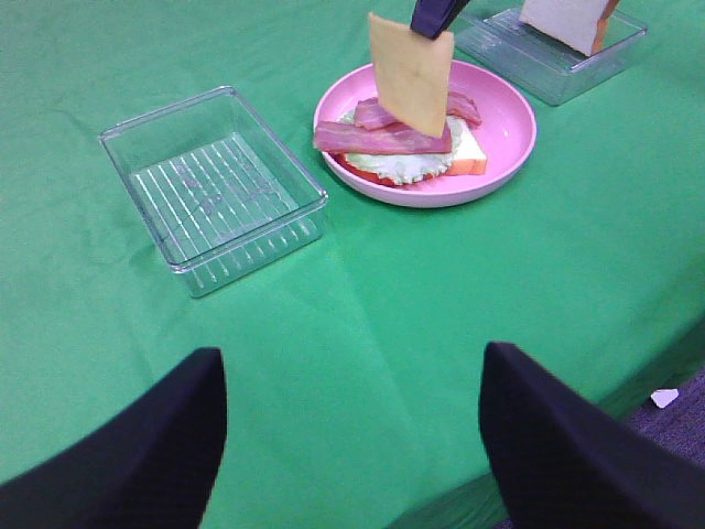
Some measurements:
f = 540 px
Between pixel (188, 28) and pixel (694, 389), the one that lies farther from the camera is pixel (694, 389).
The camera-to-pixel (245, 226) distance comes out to 0.480 meters.
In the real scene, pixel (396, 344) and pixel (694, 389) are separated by 1.090 meters, point to point.
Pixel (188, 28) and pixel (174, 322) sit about 0.453 meters from each other.
